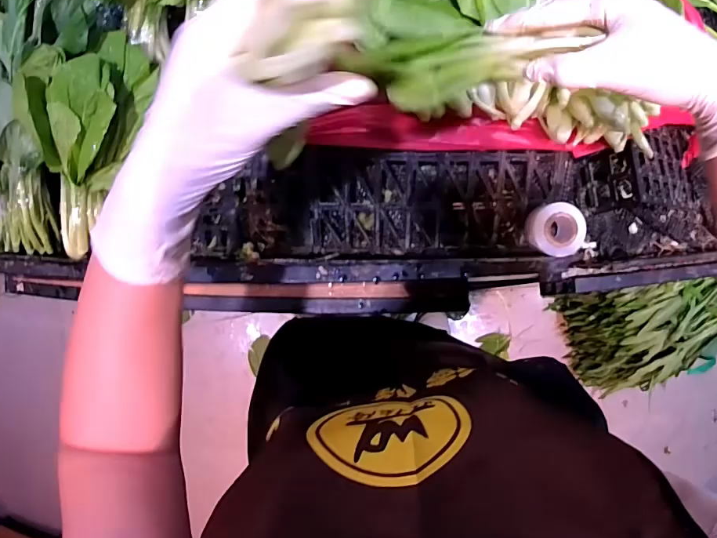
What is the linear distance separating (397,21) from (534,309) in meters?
1.121

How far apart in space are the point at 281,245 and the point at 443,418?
1.122 ft

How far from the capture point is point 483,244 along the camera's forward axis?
562mm

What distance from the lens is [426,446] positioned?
0.791 feet

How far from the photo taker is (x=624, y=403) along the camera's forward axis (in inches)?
51.14

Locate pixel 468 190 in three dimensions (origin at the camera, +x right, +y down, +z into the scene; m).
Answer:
(0.123, -0.087, 0.527)

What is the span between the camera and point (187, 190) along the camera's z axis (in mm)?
222

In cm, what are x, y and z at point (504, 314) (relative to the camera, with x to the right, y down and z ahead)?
(40.0, 13.1, 130.1)

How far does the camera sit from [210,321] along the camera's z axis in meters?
1.276

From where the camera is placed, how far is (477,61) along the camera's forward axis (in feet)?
0.881

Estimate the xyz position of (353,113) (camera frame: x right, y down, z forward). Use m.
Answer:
(-0.009, -0.155, 0.470)

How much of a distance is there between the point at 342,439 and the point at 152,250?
5.36 inches

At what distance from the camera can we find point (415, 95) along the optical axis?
0.296 metres

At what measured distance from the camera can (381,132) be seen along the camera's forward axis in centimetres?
47.6

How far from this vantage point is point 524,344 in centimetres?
131.0
